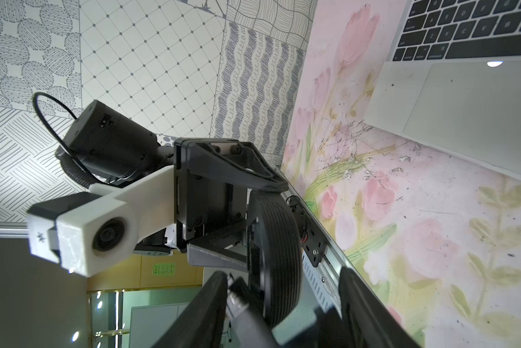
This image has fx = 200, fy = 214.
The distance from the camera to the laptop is 21cm.
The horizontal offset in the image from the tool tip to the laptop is 20cm to the right.
